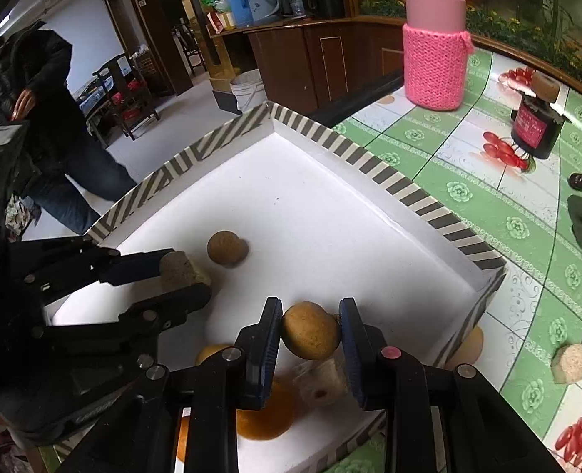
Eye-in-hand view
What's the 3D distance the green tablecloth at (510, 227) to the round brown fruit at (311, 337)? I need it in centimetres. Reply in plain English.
The 3D distance between the green tablecloth at (510, 227) and the round brown fruit at (311, 337) comes to 17.1 cm.
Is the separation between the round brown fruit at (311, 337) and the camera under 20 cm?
Yes.
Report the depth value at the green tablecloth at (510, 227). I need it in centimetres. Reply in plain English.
The green tablecloth at (510, 227) sits 14.3 cm from the camera.
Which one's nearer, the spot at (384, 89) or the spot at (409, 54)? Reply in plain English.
Of the spot at (409, 54) and the spot at (384, 89), the one nearer the lens is the spot at (409, 54).
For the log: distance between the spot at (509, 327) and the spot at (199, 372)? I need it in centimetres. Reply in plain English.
Measured point to point, the spot at (509, 327) and the spot at (199, 372) are 16.9 cm apart.
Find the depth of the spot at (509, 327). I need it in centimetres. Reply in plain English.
The spot at (509, 327) lies at roughly 10.8 cm from the camera.
